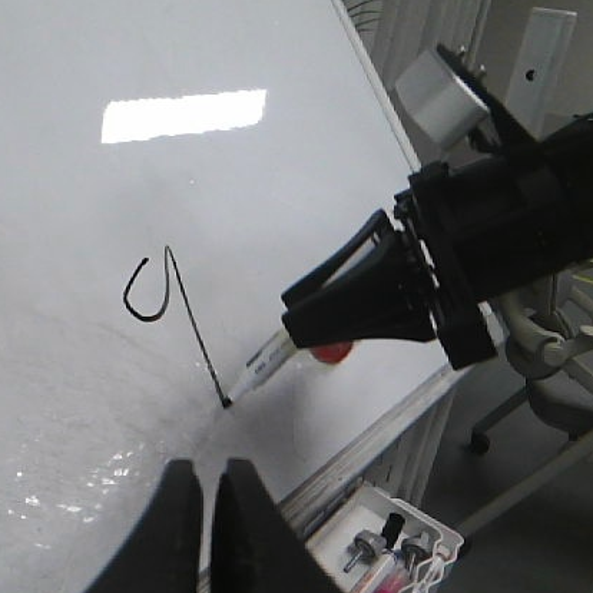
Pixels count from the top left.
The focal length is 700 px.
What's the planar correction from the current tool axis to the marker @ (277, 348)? 4.2 cm right / 9.6 cm down
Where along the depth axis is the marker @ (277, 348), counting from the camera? 41.7 cm
